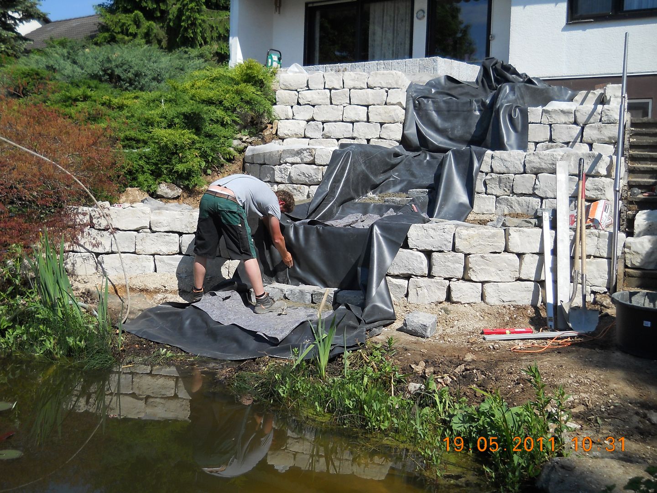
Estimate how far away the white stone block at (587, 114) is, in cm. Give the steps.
Endpoints: (575, 114), (600, 114)
Real size ≈ 34.4 cm
Size in pixels = 600 − 575 = 25 px
Focal length ≈ 570 px
Distance = focal length × real size ÷ size in pixels = 570 × 34.4 ÷ 25 = 784.3 cm
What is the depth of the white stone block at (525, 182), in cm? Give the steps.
Endpoints: (512, 183), (534, 183)
Real size ≈ 27.7 cm
Size in pixels = 534 − 512 = 22 px
Distance = focal length × real size ÷ size in pixels = 570 × 27.7 ÷ 22 = 717.7 cm
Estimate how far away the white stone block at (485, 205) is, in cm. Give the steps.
Endpoints: (473, 204), (495, 204)
Real size ≈ 28.4 cm
Size in pixels = 495 − 473 = 22 px
Distance = focal length × real size ÷ size in pixels = 570 × 28.4 ÷ 22 = 735.8 cm
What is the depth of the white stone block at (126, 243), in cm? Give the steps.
Endpoints: (111, 241), (135, 241)
Real size ≈ 27.5 cm
Size in pixels = 135 − 111 = 24 px
Distance = focal length × real size ÷ size in pixels = 570 × 27.5 ÷ 24 = 653.1 cm
